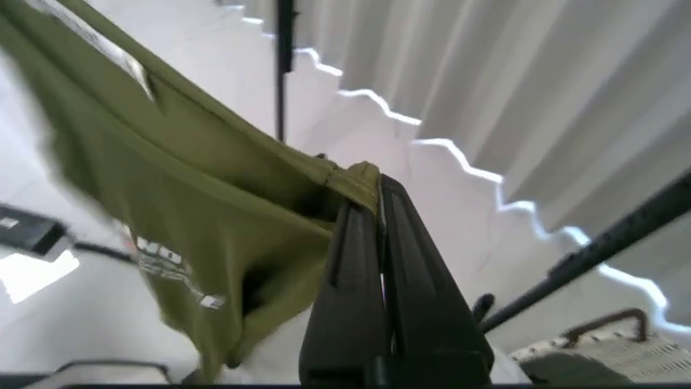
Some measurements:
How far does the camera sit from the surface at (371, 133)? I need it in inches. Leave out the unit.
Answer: 55.4
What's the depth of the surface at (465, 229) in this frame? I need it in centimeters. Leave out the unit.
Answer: 118.7
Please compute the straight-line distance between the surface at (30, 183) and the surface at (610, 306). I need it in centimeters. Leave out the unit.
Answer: 184.3
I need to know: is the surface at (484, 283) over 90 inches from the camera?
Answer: no
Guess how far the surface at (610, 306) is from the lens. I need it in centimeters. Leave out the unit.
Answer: 108.2
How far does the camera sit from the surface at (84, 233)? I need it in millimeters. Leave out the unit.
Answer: 983
